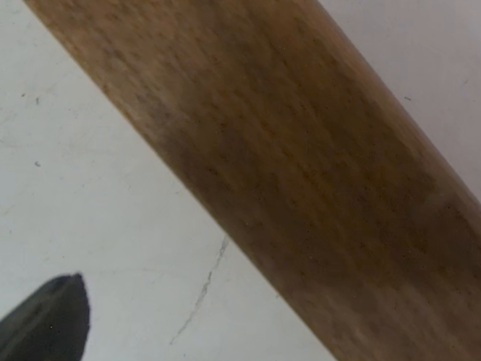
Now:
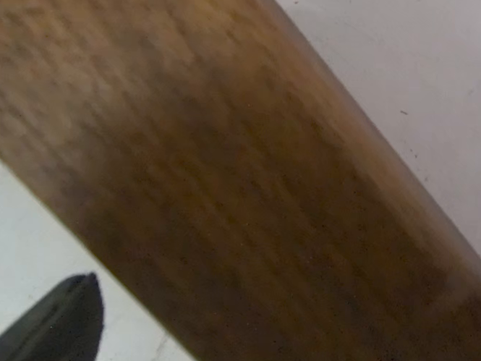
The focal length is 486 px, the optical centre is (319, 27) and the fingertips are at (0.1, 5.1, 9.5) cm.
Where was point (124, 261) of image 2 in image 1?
[193, 169]
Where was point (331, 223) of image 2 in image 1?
[347, 138]
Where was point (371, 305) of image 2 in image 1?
[377, 203]
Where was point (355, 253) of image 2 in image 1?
[365, 161]
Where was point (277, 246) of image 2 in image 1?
[307, 156]
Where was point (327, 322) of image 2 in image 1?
[343, 216]
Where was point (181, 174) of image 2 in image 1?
[237, 100]
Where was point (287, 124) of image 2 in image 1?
[314, 60]
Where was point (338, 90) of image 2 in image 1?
[349, 40]
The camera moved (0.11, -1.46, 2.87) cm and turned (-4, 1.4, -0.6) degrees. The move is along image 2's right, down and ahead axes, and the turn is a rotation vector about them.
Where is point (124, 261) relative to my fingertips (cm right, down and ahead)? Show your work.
In image 1: (193, 169)
Lens distortion: small
Without the rotation = (193, 169) rotated by (4, -1.4, 0.6) degrees = (181, 132)
Parallax in y = 132 − 261 = -129 px
Pixels from centre = 132 − 27 = 105 px
Depth = (focal length × move down − pixels from centre × move ahead) / parallax = (486 × (-1.46) − 105 × 2.87) / (-129) = (-709.56 − 301.35) / (-129) = -1010.91 / (-129) = 7.8 cm
Right of the camera ≈ -3.1 cm
Down from the camera ≈ 3.5 cm
From the fingertips = (right, down, depth) − fingertips = (-3.1, 3.5, 7.8) − (0.1, 5.1, 9.5) = (-3.2, -1.6, -1.7) cm
Would the fingertips close on that exact spot? no
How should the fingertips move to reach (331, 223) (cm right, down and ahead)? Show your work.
In image 1: (347, 138)
Lens distortion: small
Without the rotation = (347, 138) rotated by (4, -1.4, 0.6) degrees = (334, 103)
Parallax in y = 103 − 223 = -120 px
Pixels from centre = 103 − 27 = 76 px
Depth = (focal length × move down − pixels from centre × move ahead) / parallax = (486 × (-1.46) − 76 × 2.87) / (-120) = (-709.56 − 218.12) / (-120) = -927.68 / (-120) = 7.7 cm
Right of the camera ≈ 0.2 cm
Down from the camera ≈ 2.9 cm
From the fingertips = (right, down, depth) − fingertips = (0.2, 2.9, 7.7) − (0.1, 5.1, 9.5) = (0.1, -2.2, -1.8) cm
Would the fingertips close on that exact spot? no
